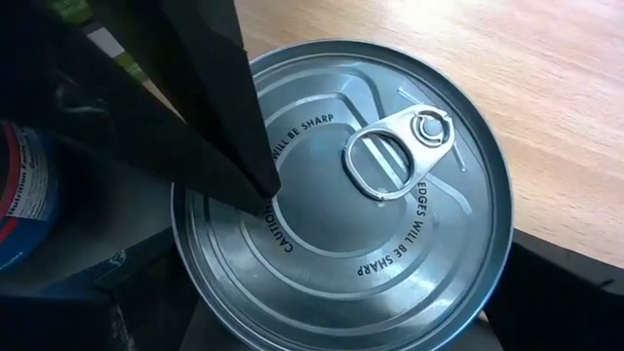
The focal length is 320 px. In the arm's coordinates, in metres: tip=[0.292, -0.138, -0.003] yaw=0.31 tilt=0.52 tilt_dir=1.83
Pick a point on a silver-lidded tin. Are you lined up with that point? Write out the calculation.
Silver-lidded tin: pixel (361, 269)
Spot straight below the gripper: (342, 230)
Offset right in the image ≈ 0.000 m
Offset up in the image ≈ -0.009 m
Image right, in the arm's axes = (cos(yaw), sin(yaw)) = (cos(0.31), sin(0.31)) = (0.952, 0.305)
Image up, in the arm's axes = (-sin(yaw), cos(yaw)) = (-0.305, 0.952)
Move = offset right · image right + offset up · image up = 0.000 · (0.952, 0.305) + (-0.009) · (-0.305, 0.952) = (0.003, -0.009) m
Target = tip + move = (0.292, -0.138) + (0.003, -0.009) = (0.295, -0.147) m
Length of the move = √(0.003² + (-0.009)²) = 0.009 m
Lined up (within 0.02 m)? 0.009 < 0.02, so yes
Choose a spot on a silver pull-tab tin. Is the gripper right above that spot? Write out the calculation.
Silver pull-tab tin: pixel (419, 127)
Spot straight below the gripper: (342, 230)
Offset right in the image ≈ 0.017 m
Offset up in the image ≈ 0.026 m
Image right, in the arm's axes = (cos(yaw), sin(yaw)) = (cos(0.31), sin(0.31)) = (0.952, 0.305)
Image up, in the arm's axes = (-sin(yaw), cos(yaw)) = (-0.305, 0.952)
Move = offset right · image right + offset up · image up = 0.017 · (0.952, 0.305) + 0.026 · (-0.305, 0.952) = (0.008, 0.030) m
Target = tip + move = (0.292, -0.138) + (0.008, 0.030) = (0.300, -0.108) m
Length of the move = √(0.008² + 0.030²) = 0.031 m
Lined up (within 0.02 m)? 0.031 ≥ 0.02, so no
